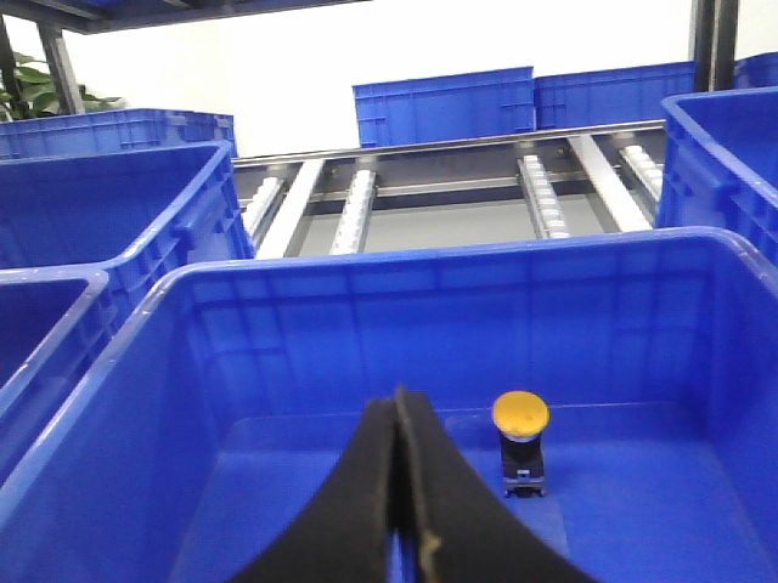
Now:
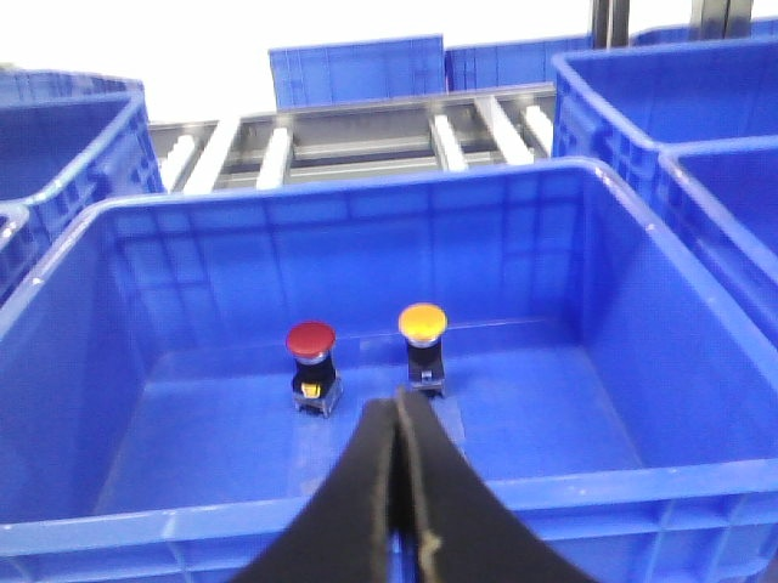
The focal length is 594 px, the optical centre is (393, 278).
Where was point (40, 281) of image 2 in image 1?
[114, 359]
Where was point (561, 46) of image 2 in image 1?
[660, 73]
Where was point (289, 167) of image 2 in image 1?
[371, 209]
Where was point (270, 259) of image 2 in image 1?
[350, 327]
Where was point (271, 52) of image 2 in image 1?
[356, 88]
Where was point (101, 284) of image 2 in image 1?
[177, 354]
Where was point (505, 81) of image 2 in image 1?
[597, 112]
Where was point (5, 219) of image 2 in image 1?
[85, 284]
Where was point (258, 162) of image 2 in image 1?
[340, 203]
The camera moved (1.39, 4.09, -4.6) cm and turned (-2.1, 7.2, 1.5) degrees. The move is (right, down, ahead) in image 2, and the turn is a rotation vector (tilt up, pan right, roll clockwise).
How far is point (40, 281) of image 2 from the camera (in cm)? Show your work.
In image 1: (114, 359)
Lens distortion: small
Corrected for the turn = (114, 359) rotated by (2.1, -7.2, -1.5) degrees = (20, 351)
Disparity in y = 351 - 281 = 70 px
Pixels from centre = 351 - 278 = 73 px
Depth = (focal length * move down - pixels from centre * move ahead) / disparity = (594 * 4.09 - 73 * (-4.6)) / 70 = (2429.46 - (-335.8)) / 70 = 2765.26 / 70 = 39.5 cm
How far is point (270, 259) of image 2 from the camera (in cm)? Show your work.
In image 1: (350, 327)
Lens distortion: small
Corrected for the turn = (350, 327) rotated by (2.1, -7.2, -1.5) degrees = (275, 308)
Disparity in y = 308 - 259 = 49 px
Pixels from centre = 308 - 278 = 30 px
Depth = (focal length * move down - pixels from centre * move ahead) / disparity = (594 * 4.09 - 30 * (-4.6)) / 49 = (2429.46 - (-138)) / 49 = 2567.46 / 49 = 52.4 cm
